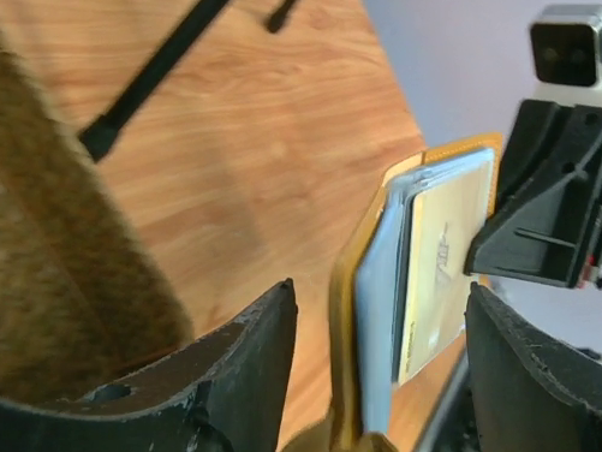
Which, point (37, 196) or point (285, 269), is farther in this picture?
point (285, 269)

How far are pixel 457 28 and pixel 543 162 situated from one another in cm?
54.1

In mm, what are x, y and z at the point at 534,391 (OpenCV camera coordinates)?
(37, 27, 78)

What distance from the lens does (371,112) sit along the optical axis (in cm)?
63.9

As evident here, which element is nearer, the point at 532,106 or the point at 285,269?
the point at 532,106

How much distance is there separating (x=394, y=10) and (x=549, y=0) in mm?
222

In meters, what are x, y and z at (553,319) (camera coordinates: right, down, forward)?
(0.403, 0.150, 0.778)

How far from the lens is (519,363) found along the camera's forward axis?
0.281 ft

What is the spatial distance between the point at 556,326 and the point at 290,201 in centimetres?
56.2

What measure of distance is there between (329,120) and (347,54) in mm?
141

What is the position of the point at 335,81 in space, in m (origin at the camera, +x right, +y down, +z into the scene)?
(0.041, -0.164, 0.593)

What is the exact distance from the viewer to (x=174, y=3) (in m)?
0.42

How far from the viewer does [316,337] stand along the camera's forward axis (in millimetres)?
413

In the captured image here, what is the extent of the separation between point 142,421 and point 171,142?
0.33 metres

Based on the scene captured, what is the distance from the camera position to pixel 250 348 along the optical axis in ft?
0.32

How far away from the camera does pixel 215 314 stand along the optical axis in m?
0.35

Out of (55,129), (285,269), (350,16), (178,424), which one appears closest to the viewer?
(178,424)

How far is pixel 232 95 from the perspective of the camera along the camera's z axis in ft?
1.44

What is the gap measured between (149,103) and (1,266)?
5.91 inches

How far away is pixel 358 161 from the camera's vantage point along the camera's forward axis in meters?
0.57

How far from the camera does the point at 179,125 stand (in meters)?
0.38

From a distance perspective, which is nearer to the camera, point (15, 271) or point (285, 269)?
point (15, 271)

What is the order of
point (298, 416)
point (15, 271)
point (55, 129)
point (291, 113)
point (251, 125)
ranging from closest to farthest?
point (55, 129) < point (15, 271) < point (298, 416) < point (251, 125) < point (291, 113)
